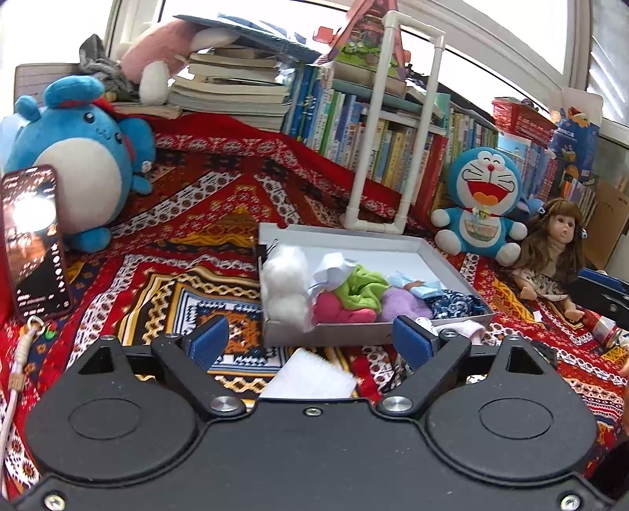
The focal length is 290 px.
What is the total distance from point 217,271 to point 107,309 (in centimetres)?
15.5

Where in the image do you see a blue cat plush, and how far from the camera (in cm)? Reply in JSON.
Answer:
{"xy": [482, 204], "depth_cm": 53.7}

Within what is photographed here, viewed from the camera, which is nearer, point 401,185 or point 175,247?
point 175,247

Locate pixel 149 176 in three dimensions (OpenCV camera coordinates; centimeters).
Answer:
(-27.2, -12.0, 42.7)

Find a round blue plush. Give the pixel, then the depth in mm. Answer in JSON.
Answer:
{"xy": [79, 161], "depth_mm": 260}

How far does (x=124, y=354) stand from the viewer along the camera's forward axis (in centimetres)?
7.8

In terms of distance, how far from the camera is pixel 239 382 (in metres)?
0.23

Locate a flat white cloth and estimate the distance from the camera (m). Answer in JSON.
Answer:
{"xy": [315, 377], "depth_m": 0.202}

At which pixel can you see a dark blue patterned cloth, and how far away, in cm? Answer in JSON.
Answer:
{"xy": [452, 305], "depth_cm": 33.7}

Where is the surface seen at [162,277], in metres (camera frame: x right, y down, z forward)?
(-0.188, 0.037, 0.336)

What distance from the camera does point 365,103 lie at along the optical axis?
0.52m

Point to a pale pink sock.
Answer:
(468, 328)

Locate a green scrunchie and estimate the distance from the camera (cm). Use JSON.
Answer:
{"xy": [360, 291], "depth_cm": 32.8}

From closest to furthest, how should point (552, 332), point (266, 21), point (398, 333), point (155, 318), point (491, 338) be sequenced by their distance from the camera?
1. point (398, 333)
2. point (155, 318)
3. point (491, 338)
4. point (552, 332)
5. point (266, 21)

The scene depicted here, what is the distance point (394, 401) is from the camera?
2.40 inches

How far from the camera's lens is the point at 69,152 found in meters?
0.24

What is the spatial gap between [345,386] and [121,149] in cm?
40.3

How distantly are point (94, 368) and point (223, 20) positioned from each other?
0.47m

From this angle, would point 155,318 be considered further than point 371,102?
No

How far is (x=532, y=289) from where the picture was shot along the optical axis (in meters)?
0.46

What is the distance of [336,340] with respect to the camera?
28.9 centimetres

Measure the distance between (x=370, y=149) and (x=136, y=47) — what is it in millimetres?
467

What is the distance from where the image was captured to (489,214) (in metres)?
0.54
